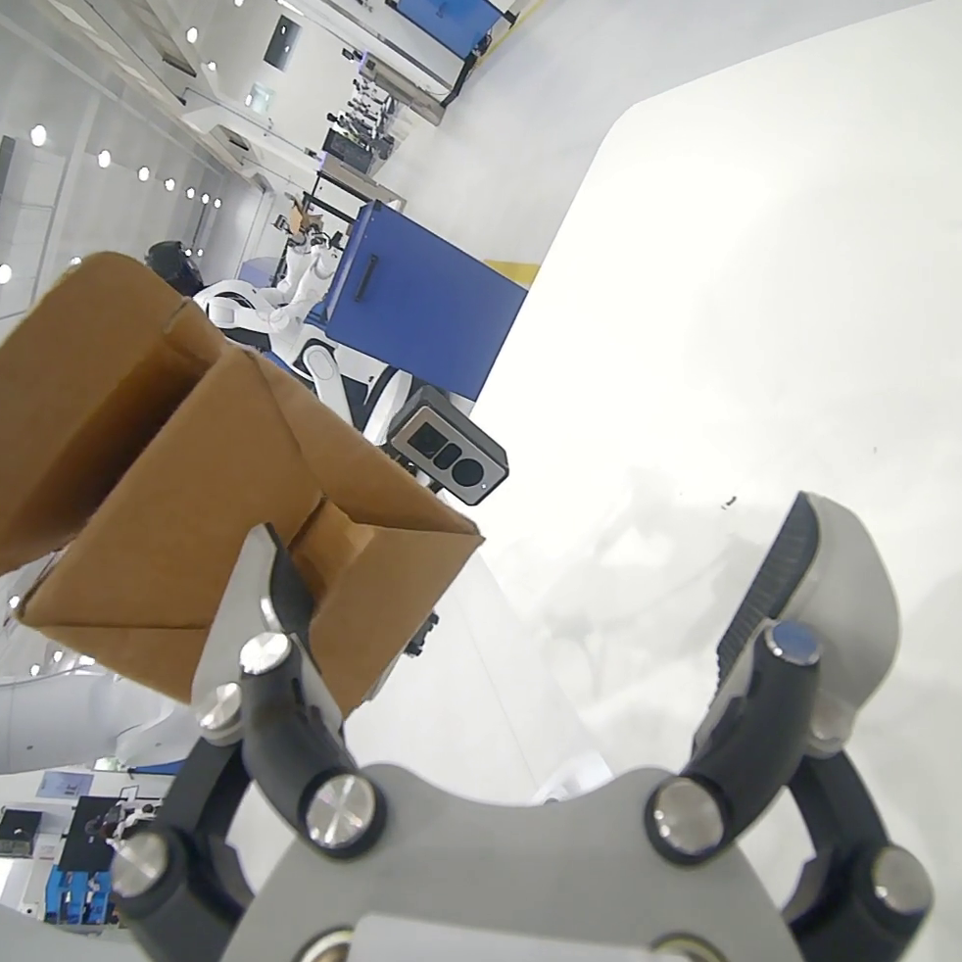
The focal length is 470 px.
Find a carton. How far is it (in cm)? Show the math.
Position in the image: (163, 469)
Opposite edges: (84, 653), (291, 375)
Span in the image = √((291 - 84)² + (653 - 375)²) = 347 px
Real span ≈ 8.4 cm
Depth = focal length × real span / span in the image = 470 × 8.4 / 347 = 11.4 cm
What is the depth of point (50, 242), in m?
4.477
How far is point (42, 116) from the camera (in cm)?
377.3
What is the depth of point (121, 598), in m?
0.108
